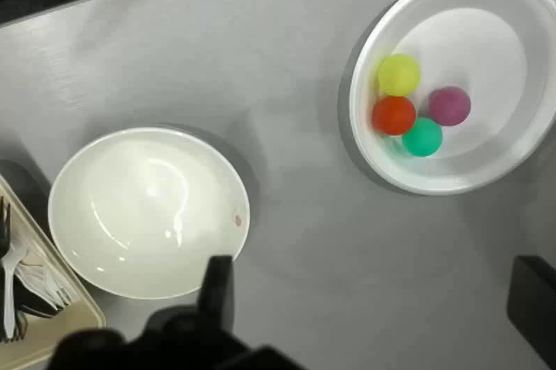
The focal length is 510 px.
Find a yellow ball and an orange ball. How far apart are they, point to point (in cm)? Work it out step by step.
Yellow ball: at (399, 69), depth ~ 47.4 cm
Orange ball: at (394, 115), depth ~ 48.2 cm
Difference across the image ~ 4.1 cm
Depth difference = 48.2 - 47.4 = 0.8 cm
Total distance = sqrt(difference across the image**2 + depth difference**2) = sqrt(4.1**2 + 0.8**2) = 4.2 cm
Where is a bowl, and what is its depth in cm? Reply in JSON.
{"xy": [481, 25], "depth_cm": 49.6}
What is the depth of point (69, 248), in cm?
48.2
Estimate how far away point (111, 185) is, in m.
0.497
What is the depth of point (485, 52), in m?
0.509
